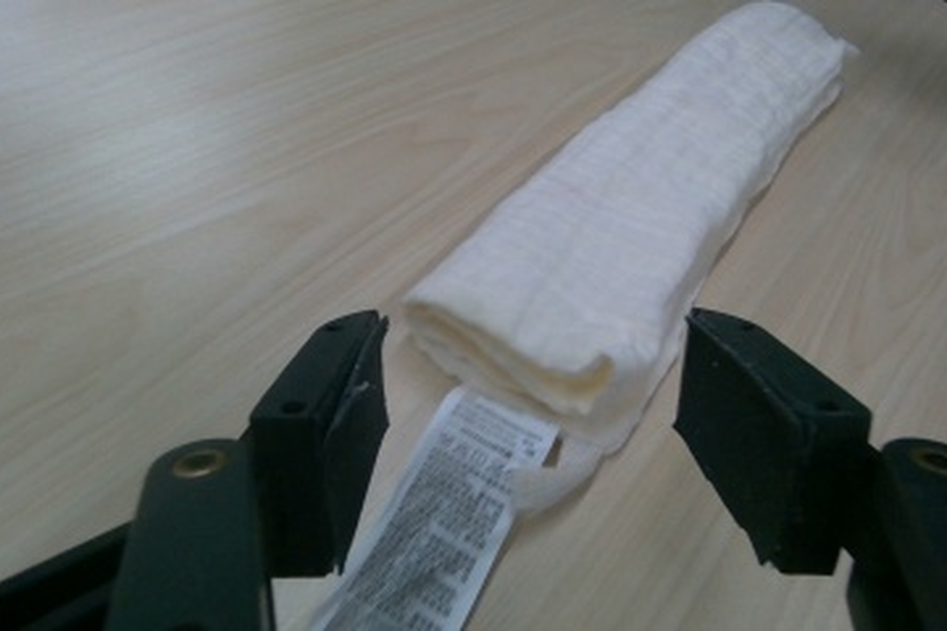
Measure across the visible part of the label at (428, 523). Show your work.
Physical size ~ 2.9 cm
Opposite edges: (390, 501), (492, 561)
Apparent size = sqrt((492 - 390)**2 + (561 - 501)**2) = 118 px
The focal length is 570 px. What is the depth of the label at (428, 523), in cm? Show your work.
Depth = focal length * physical size / apparent size = 570 * 2.9 / 118 = 14.0 cm
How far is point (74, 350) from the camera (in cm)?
15.7
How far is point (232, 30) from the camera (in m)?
0.264
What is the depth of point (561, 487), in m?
0.154
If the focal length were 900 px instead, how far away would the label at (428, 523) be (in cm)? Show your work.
Depth = focal length * physical size / apparent size = 900 * 2.9 / 118 = 22.1 cm
